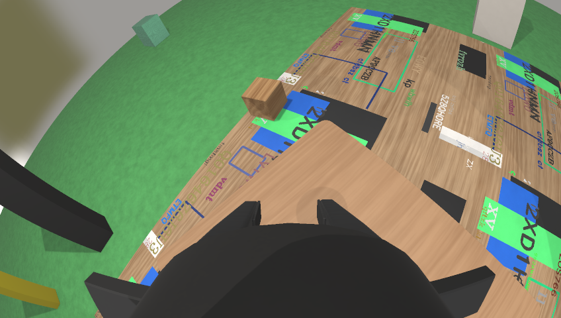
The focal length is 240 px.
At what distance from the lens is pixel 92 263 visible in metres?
1.12

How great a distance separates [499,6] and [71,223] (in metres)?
3.17

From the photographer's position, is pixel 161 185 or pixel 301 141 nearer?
pixel 301 141

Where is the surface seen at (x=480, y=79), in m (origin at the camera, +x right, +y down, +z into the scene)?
(0.367, -0.146, 0.316)

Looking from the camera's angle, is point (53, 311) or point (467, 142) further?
point (53, 311)

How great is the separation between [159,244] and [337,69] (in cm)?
41.4

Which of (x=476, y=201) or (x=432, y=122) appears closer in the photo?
(x=476, y=201)

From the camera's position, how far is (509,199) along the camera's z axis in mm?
211

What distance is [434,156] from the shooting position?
0.900 ft

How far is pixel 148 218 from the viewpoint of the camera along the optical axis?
1.19 metres

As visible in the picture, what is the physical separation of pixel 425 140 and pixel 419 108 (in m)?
0.06

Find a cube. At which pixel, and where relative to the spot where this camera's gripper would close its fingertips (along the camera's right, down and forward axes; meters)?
(264, 98), offset (-0.027, -0.112, 0.224)

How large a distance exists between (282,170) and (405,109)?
0.681 ft

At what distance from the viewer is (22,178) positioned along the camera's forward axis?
67.5 centimetres

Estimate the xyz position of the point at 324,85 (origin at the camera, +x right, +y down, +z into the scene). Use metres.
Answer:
(0.075, -0.125, 0.391)

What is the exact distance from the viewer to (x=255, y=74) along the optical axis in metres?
1.60

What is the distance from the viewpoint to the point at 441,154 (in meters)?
0.27

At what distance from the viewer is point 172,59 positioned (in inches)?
84.77
